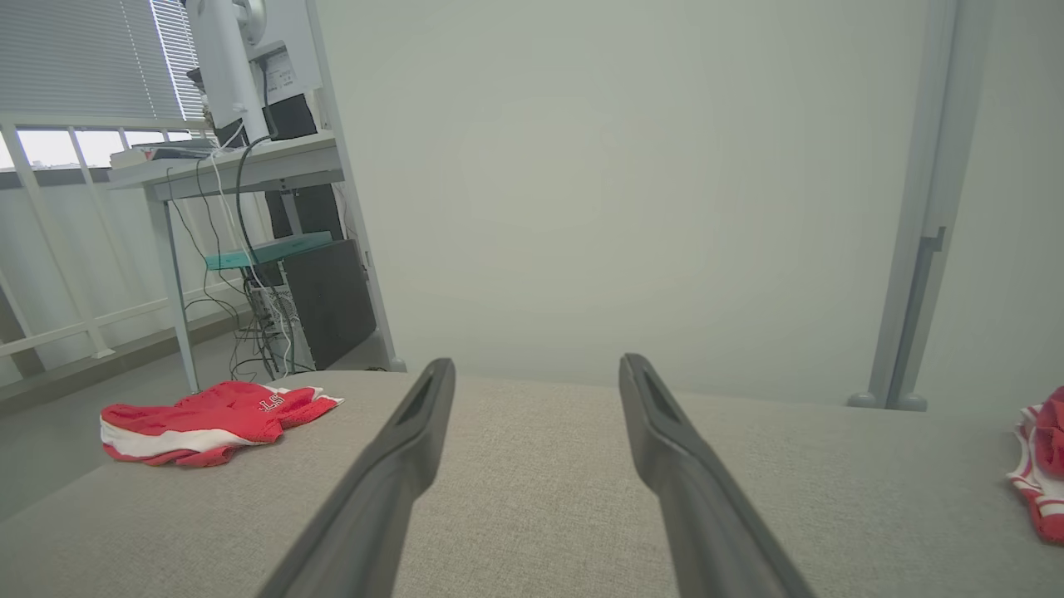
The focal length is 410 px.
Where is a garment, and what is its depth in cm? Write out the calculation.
Pixel: (208, 419)
Opposite edges: (103, 447), (342, 398)
Size in pixels = sqrt((342 - 103)**2 + (447 - 398)**2) = 244 px
Physical size ~ 29.1 cm
Distance = focal length * physical size / size in pixels = 410 * 29.1 / 244 = 48.9 cm
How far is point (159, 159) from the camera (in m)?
1.050
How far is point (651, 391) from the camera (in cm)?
9.4
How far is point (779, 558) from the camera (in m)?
0.057
